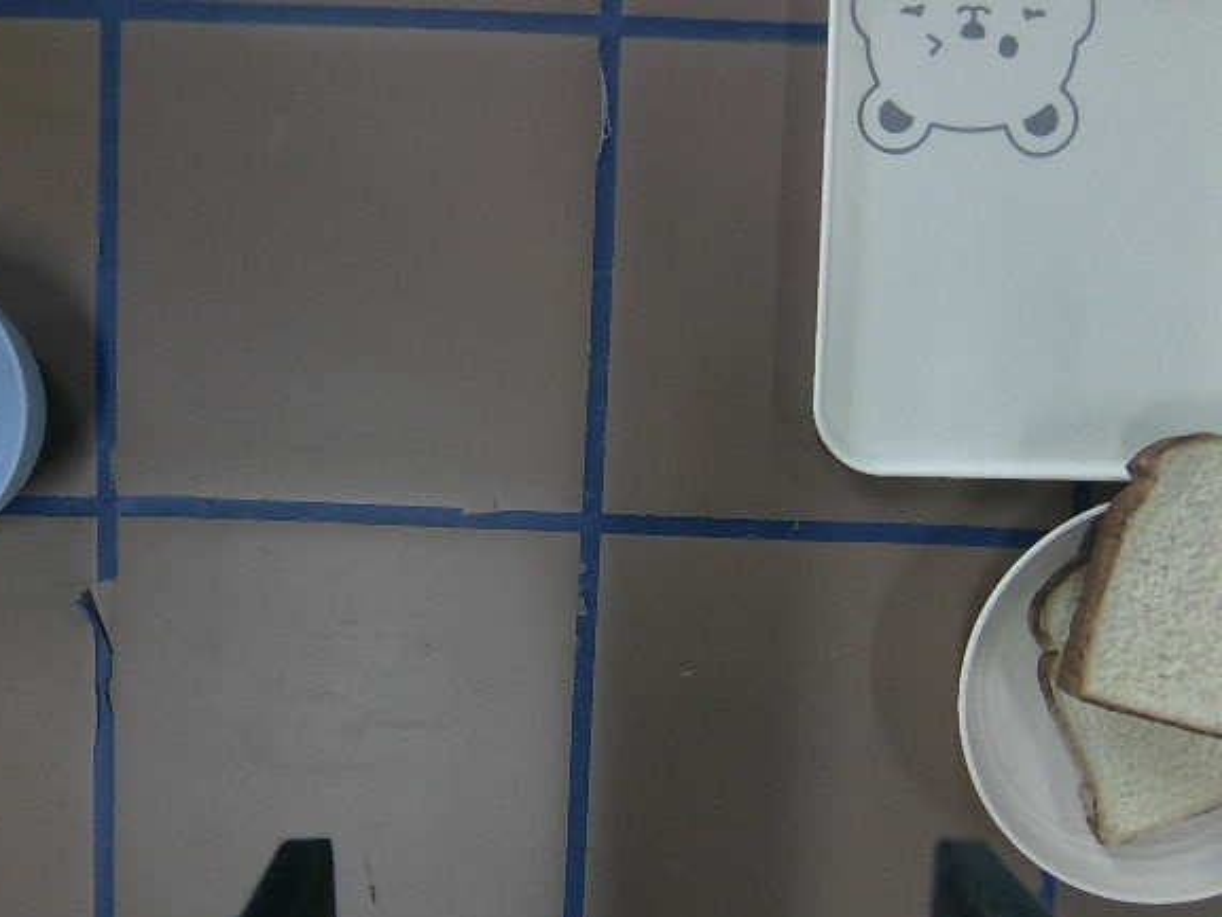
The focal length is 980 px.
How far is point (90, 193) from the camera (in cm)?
48.2
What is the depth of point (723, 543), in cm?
48.9
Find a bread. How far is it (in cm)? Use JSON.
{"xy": [1144, 644], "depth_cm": 44.1}
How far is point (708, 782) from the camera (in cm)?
49.8
